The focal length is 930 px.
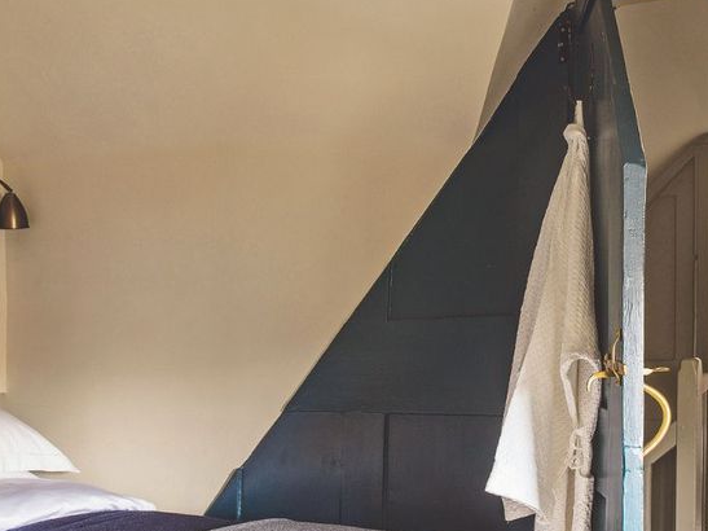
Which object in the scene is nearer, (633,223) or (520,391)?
(633,223)

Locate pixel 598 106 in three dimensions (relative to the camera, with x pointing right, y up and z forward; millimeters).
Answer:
(494, 320, 1839)

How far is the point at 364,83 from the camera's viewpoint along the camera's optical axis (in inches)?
102

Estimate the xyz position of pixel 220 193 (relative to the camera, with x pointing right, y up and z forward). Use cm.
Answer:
(-40, 22, 296)

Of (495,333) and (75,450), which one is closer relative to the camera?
(495,333)

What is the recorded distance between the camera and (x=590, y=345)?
181 centimetres

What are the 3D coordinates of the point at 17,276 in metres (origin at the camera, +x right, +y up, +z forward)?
(-1.21, -0.04, 3.55)

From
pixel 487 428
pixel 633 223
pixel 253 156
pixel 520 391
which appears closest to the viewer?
pixel 633 223

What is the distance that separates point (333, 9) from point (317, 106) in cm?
29

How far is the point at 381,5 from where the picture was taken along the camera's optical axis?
2433 millimetres

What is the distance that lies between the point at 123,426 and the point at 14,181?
1.01 metres

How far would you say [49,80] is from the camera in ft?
10.4

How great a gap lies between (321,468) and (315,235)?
0.67 m

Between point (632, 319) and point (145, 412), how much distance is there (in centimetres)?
204

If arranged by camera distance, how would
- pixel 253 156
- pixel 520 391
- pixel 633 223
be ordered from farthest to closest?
pixel 253 156
pixel 520 391
pixel 633 223

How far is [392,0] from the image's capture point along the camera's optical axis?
240cm

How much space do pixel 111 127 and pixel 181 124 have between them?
0.29 metres

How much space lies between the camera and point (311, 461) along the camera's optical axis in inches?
107

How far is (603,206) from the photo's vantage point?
179 centimetres

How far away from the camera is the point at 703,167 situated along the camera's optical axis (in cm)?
324

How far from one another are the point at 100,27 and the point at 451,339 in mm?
1437

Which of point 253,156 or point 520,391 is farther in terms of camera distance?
point 253,156

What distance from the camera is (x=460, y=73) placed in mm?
2413
